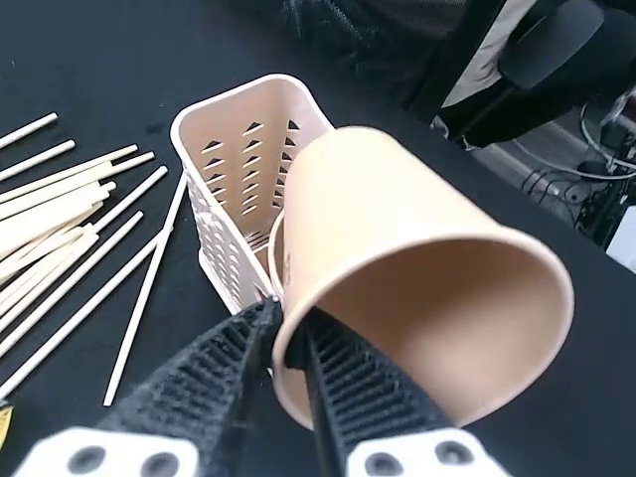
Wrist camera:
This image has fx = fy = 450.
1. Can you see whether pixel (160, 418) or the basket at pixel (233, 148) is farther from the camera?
The basket at pixel (233, 148)
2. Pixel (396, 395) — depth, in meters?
0.092 m
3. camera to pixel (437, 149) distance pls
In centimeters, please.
42.3 cm
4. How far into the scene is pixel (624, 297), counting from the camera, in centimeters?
40.4 cm
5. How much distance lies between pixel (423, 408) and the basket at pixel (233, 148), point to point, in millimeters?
184 mm
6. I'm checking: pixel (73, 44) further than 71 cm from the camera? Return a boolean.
False
